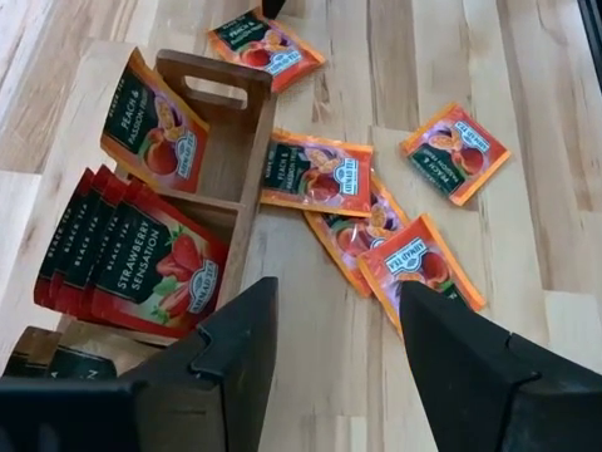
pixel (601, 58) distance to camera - 15.4 in
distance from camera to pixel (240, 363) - 2.5 in
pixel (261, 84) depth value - 9.6 in
